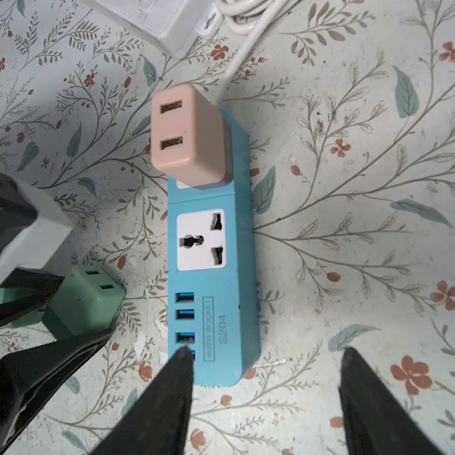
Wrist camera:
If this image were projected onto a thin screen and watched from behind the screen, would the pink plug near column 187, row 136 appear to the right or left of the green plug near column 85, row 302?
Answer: left
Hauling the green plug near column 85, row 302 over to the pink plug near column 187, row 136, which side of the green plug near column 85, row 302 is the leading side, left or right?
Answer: right
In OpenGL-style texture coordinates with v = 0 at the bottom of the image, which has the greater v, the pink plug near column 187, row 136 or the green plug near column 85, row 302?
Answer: the pink plug
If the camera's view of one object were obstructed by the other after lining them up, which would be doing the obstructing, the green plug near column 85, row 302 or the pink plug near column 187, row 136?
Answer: the pink plug
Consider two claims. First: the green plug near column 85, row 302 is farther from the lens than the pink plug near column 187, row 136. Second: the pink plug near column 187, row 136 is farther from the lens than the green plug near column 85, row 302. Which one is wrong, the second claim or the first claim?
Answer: the second claim
